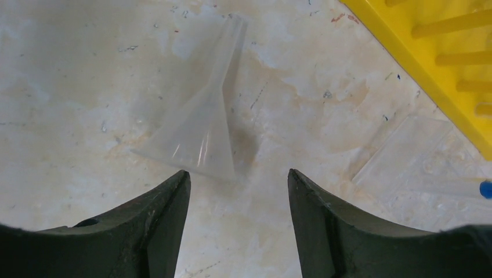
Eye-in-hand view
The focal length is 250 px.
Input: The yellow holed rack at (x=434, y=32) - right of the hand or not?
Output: Yes
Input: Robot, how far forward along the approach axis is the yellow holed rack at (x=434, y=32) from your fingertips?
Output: 8.3 centimetres
